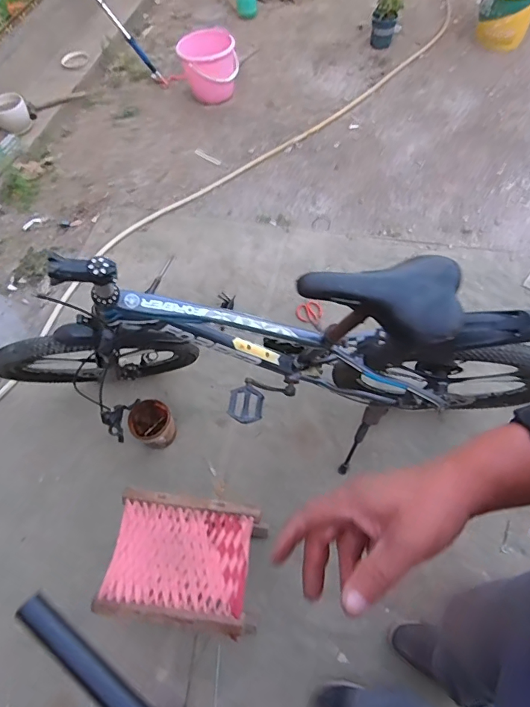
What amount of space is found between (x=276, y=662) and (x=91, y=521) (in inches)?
25.84

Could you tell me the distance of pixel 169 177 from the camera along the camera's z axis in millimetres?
1984

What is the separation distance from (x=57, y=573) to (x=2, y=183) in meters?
1.629

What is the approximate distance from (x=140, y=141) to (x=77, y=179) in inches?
13.68

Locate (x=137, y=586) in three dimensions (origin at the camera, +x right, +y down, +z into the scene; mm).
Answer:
(-264, 483, 921)

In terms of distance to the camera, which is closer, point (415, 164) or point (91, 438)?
point (91, 438)

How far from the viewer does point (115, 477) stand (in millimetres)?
1405

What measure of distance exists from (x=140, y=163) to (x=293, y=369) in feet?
5.100

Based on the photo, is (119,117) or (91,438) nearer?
(91,438)

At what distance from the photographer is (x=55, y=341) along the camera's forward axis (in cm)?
98.3

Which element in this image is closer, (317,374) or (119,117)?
(317,374)

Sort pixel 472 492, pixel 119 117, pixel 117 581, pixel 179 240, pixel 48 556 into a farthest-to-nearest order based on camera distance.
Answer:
pixel 119 117 > pixel 179 240 > pixel 48 556 > pixel 117 581 > pixel 472 492

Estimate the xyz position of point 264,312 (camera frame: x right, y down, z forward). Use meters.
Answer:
(-0.003, -0.152, 1.654)

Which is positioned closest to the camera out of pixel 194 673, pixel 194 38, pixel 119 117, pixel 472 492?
pixel 472 492

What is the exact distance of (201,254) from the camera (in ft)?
5.830

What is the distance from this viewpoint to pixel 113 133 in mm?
2292

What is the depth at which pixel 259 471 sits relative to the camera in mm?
1321

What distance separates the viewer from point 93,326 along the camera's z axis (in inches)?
36.79

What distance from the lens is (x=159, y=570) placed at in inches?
36.70

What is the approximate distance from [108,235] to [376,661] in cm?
174.3

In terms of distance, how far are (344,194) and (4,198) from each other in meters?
1.492

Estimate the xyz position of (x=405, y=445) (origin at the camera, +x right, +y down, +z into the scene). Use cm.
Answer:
(42.1, 27.7, 133.0)

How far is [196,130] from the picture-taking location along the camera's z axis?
2.317 metres
